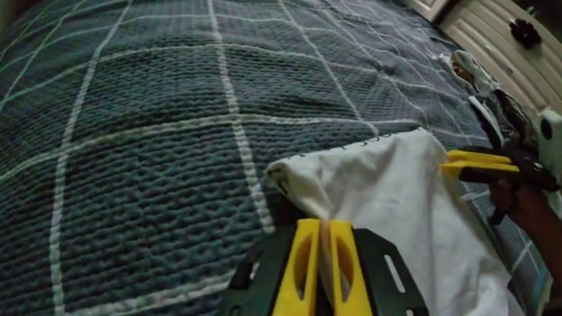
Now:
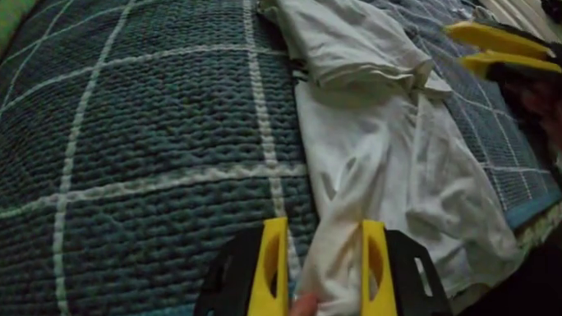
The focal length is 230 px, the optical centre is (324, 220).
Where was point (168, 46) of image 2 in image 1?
[155, 278]
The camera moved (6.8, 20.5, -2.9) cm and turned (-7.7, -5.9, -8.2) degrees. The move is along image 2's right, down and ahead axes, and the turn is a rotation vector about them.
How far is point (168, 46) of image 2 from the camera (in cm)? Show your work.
Match in image 1: (155, 278)
Lens distortion: too large to triangulate
Estimated depth ≈ 18.2 cm
